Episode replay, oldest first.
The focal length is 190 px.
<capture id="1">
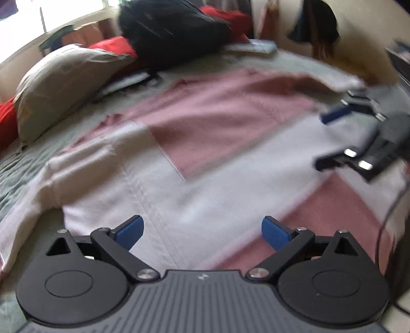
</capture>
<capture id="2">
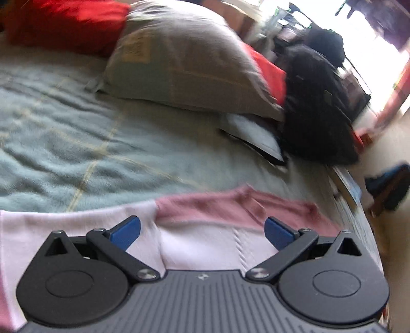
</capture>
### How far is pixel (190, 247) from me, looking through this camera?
Pixel (190, 247) sits 7.9 inches from the camera.

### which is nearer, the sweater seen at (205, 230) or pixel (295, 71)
Of the sweater seen at (205, 230) and pixel (295, 71), the shallower in depth is the sweater seen at (205, 230).

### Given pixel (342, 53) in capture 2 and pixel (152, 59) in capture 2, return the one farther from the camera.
Of the pair pixel (342, 53) in capture 2 and pixel (152, 59) in capture 2, the one farther out is pixel (342, 53) in capture 2.

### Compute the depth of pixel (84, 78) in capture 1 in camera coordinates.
Looking through the camera, pixel (84, 78) in capture 1 is about 17.4 inches away.

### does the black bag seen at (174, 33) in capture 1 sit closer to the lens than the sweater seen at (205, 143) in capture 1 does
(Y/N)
N

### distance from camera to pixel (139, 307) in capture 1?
Judging by eye, pixel (139, 307) in capture 1 is 1.6 inches from the camera.

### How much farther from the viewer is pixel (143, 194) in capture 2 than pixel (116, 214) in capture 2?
Along the optical axis, pixel (143, 194) in capture 2 is offset behind pixel (116, 214) in capture 2 by 1.6 inches.

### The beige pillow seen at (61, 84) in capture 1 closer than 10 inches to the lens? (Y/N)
N

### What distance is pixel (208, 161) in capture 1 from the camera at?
Measured from the camera, pixel (208, 161) in capture 1 is 8.7 inches away.

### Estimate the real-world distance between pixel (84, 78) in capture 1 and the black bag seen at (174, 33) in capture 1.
distance from pixel (84, 78) in capture 1 to the black bag seen at (174, 33) in capture 1 is roughly 11.8 inches

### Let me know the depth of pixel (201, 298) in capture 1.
Pixel (201, 298) in capture 1 is at a depth of 1.8 inches.

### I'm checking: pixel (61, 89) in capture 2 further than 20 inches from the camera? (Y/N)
N

